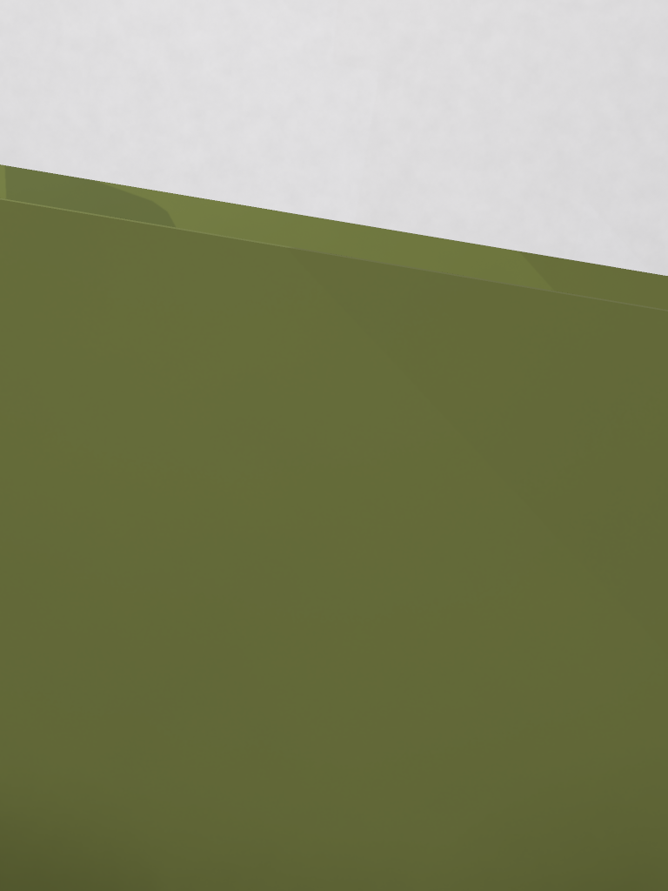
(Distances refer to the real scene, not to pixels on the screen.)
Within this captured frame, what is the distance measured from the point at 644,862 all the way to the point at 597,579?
7.1 cm

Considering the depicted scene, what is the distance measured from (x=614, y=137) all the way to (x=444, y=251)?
9.022 feet

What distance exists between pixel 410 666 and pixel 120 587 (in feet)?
0.225

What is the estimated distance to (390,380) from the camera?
0.237 m

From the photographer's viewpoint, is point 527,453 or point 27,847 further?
point 27,847

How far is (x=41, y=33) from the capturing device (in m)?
3.231

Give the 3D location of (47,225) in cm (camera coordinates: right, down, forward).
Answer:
(-6.1, -4.7, 23.3)

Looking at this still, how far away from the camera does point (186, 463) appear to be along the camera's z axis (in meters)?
0.243

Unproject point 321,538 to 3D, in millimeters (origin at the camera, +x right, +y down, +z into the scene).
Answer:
(-3, 21, 245)

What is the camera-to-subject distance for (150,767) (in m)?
0.259

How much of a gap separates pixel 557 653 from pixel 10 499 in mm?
128

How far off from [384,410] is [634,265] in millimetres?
3146

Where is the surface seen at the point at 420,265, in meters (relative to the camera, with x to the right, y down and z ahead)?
(0.049, -0.101, 0.619)

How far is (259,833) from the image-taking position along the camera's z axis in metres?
0.261

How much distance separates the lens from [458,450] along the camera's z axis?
239 millimetres

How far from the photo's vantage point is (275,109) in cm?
321.5

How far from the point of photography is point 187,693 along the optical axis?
0.254 m

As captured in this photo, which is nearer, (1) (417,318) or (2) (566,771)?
(1) (417,318)

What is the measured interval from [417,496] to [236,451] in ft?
0.136

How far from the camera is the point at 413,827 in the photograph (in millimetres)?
259
